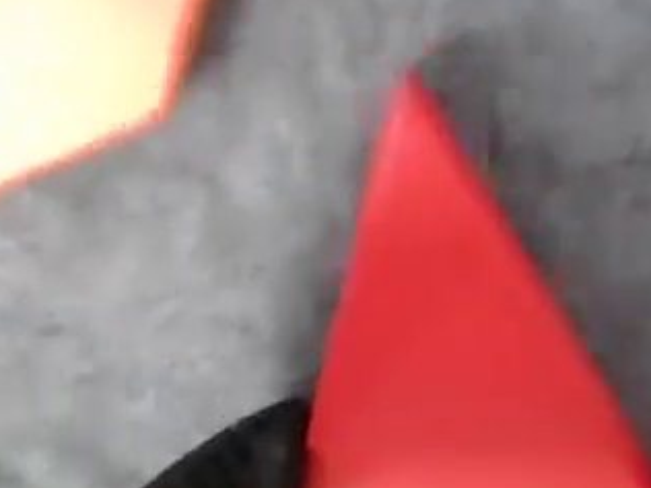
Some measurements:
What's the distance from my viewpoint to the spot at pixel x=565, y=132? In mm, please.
The camera depth at the spot at pixel x=565, y=132 is 100 millimetres.
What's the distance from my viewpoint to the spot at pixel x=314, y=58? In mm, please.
The camera depth at the spot at pixel x=314, y=58 is 100 millimetres.
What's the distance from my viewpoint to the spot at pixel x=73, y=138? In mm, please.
The camera depth at the spot at pixel x=73, y=138 is 99 millimetres.
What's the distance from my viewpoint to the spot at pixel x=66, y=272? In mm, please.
The camera depth at the spot at pixel x=66, y=272 is 116 millimetres.
